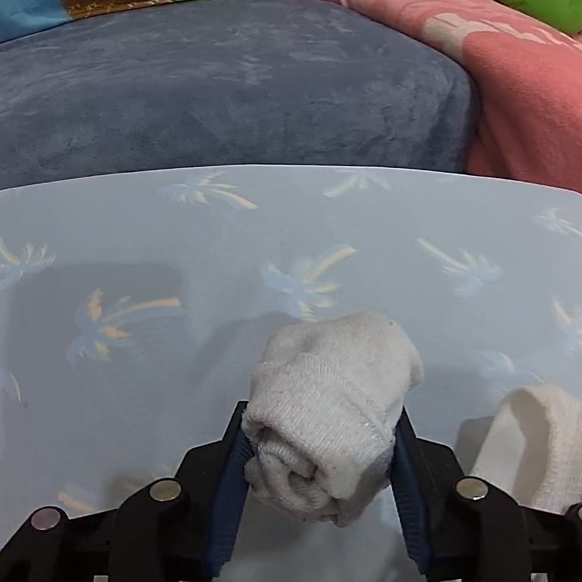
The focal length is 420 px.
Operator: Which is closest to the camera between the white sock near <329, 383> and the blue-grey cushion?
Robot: white sock
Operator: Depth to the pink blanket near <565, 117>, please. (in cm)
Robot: 39.4
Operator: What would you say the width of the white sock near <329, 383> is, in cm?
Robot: 3.7
